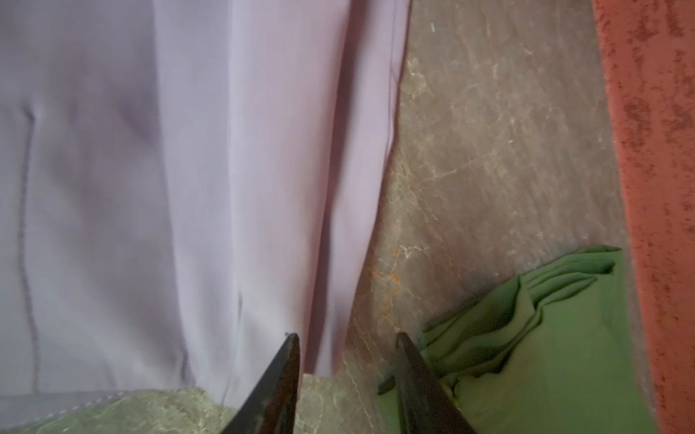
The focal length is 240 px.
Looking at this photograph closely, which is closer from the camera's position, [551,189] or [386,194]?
[386,194]

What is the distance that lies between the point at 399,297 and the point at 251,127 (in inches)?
5.76

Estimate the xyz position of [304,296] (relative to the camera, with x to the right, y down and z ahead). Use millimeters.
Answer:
(-22, 45, 140)

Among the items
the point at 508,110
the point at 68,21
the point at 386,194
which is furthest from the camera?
the point at 508,110

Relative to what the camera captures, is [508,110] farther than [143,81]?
Yes

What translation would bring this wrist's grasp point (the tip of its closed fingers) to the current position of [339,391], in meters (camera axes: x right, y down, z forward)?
(-0.003, 0.065, 0.073)

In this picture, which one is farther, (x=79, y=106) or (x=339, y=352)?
(x=339, y=352)

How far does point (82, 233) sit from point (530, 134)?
0.323 metres

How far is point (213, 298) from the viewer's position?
132 millimetres

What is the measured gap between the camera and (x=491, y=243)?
8.35 inches

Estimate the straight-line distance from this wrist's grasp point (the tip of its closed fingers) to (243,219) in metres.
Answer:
0.077

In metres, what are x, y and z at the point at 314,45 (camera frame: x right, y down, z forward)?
(-0.015, -0.083, 0.131)

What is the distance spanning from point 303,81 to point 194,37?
0.191 feet

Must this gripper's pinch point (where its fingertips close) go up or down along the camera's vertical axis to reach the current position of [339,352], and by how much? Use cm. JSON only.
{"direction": "down", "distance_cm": 3.3}

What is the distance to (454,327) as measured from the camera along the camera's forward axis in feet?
0.602

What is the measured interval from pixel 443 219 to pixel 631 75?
0.282 meters

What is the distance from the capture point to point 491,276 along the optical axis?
21.2cm

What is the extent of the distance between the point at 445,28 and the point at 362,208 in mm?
156

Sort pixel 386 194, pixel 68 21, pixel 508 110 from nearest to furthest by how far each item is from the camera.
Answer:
pixel 68 21, pixel 386 194, pixel 508 110

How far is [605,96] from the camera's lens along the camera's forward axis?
26.5 centimetres

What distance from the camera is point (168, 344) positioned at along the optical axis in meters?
0.130

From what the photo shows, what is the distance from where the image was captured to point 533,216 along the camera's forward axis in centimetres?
22.9

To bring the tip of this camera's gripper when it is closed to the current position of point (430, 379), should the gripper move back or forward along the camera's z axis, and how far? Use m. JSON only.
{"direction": "back", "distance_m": 0.023}

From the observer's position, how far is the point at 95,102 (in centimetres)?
11.0

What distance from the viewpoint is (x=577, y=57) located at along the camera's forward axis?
0.250m

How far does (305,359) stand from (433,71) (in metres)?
0.215

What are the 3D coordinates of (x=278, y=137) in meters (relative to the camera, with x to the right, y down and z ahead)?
(-0.033, -0.036, 0.126)
